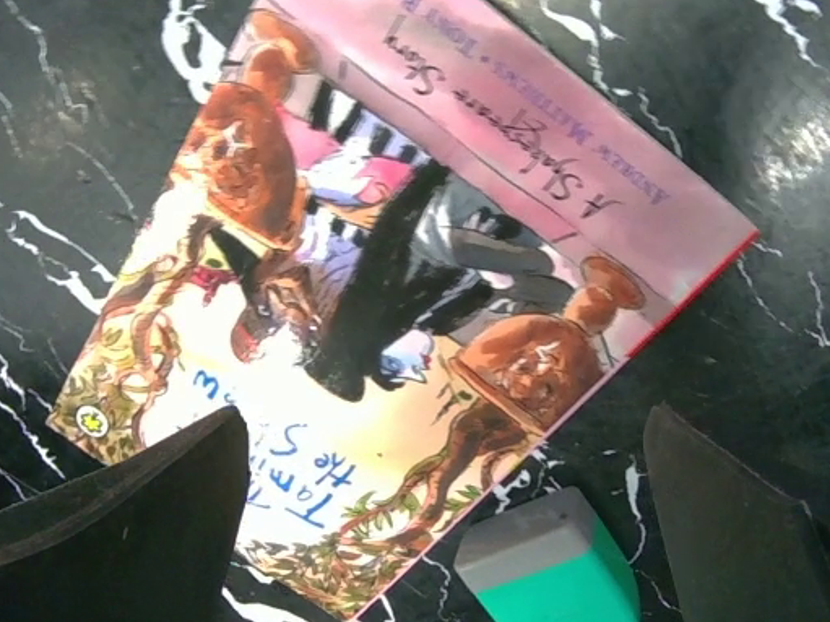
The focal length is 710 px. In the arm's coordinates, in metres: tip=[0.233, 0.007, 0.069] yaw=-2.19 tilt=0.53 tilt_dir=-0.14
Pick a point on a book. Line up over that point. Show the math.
Book: pixel (419, 255)
Going straight down, the gripper lands at: (477, 319)
Gap right in the picture ≈ -0.016 m
Gap up in the picture ≈ 0.018 m
Picture right, in the arm's axes = (cos(yaw), sin(yaw)) = (cos(-2.19), sin(-2.19)) = (-0.580, -0.814)
Picture up, in the arm's axes = (-sin(yaw), cos(yaw)) = (0.814, -0.580)
Move = gap right * picture right + gap up * picture up = -0.016 * (-0.580, -0.814) + 0.018 * (0.814, -0.580) = (0.024, 0.003) m
New position = tip + move = (0.233, 0.007) + (0.024, 0.003) = (0.257, 0.010) m
Length of the move = sqrt(0.024^2 + 0.003^2) = 0.024 m
Already lined up (within 0.02 m)? 0.024 >= 0.02, so no
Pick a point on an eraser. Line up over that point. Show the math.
Eraser: pixel (549, 580)
Going straight down, the gripper lands at: (477, 319)
Gap right in the picture ≈ 0.025 m
Gap up in the picture ≈ -0.077 m
Picture right, in the arm's axes = (cos(yaw), sin(yaw)) = (cos(-2.19), sin(-2.19)) = (-0.580, -0.814)
Picture up, in the arm's axes = (-sin(yaw), cos(yaw)) = (0.814, -0.580)
Move = gap right * picture right + gap up * picture up = 0.025 * (-0.580, -0.814) + (-0.077) * (0.814, -0.580) = (-0.077, 0.024) m
New position = tip + move = (0.233, 0.007) + (-0.077, 0.024) = (0.156, 0.031) m
Length of the move = sqrt((-0.077)^2 + 0.024^2) = 0.081 m
Already lined up (within 0.02 m)? 0.081 >= 0.02, so no
